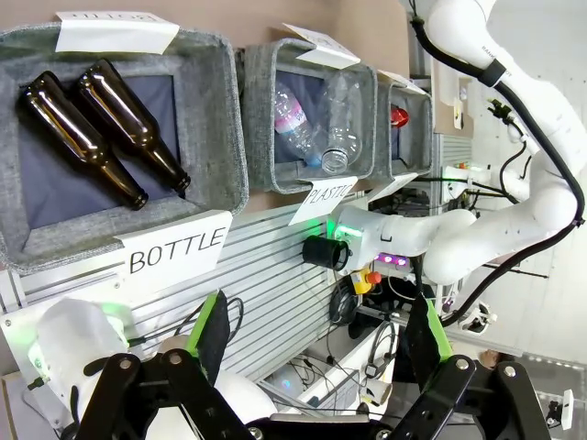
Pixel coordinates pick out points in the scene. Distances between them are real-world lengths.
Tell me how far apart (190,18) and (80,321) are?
0.471 meters

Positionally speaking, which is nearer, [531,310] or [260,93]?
[260,93]

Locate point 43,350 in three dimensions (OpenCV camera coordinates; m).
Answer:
(-0.368, 0.185, 0.367)

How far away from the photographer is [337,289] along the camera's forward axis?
1.041m

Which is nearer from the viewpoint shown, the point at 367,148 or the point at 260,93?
the point at 260,93

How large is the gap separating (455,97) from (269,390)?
6.409 ft

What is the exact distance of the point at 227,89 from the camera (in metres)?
0.366

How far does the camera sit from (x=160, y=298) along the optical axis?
0.585 metres

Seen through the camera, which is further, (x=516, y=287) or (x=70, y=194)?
(x=516, y=287)

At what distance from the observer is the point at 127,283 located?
312 millimetres

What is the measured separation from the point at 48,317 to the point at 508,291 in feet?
11.224

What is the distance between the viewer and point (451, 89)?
1.763 m

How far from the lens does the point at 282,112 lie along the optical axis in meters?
0.512

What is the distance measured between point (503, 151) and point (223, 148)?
3.101 metres

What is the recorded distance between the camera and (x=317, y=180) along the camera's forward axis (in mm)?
519

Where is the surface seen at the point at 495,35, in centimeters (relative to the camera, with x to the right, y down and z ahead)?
(200.1, -188.1, 248.6)

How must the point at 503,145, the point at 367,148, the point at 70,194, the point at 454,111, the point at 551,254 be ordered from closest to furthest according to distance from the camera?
1. the point at 70,194
2. the point at 367,148
3. the point at 454,111
4. the point at 551,254
5. the point at 503,145

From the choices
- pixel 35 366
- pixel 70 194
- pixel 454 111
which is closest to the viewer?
pixel 70 194

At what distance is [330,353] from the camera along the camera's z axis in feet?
3.498

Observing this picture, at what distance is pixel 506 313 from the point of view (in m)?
2.746

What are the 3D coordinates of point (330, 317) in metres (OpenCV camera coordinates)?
(0.120, 0.302, 1.055)

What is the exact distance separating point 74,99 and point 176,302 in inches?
17.24

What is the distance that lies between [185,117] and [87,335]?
33.2 cm
